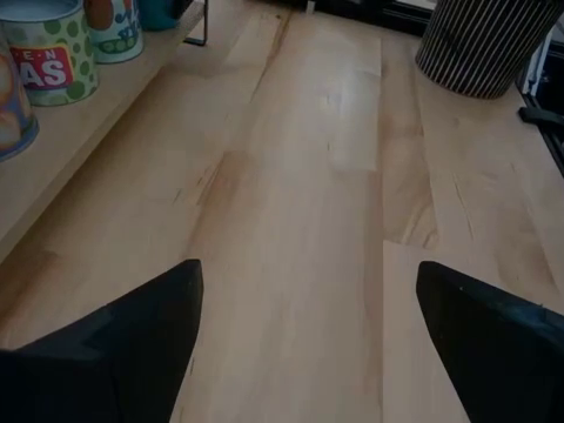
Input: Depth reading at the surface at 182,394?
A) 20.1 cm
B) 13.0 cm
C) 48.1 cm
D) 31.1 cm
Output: A
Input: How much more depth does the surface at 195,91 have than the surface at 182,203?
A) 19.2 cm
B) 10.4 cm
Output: B
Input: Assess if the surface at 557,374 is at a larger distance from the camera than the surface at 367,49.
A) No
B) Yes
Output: A
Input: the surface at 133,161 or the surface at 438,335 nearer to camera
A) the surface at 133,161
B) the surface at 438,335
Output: B
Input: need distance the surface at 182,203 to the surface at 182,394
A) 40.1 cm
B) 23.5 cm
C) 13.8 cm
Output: C
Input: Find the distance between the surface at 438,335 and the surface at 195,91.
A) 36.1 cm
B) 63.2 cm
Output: A
